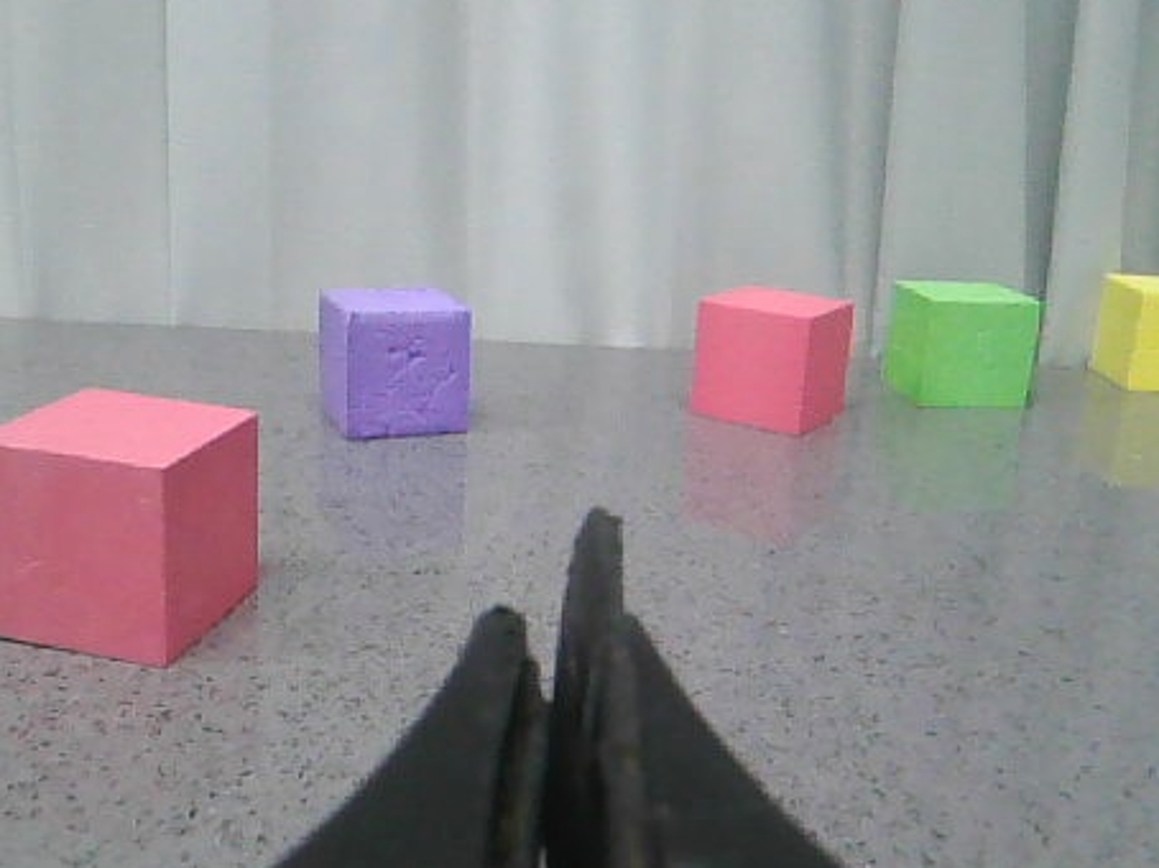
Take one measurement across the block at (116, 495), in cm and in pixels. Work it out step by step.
Actual size ~ 8.6 cm
Opposite edges: (116, 391), (116, 657)
Apparent size = 657 - 391 = 266 px
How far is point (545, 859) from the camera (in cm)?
10.4
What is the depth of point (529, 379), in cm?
70.0
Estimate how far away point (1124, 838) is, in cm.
30.7
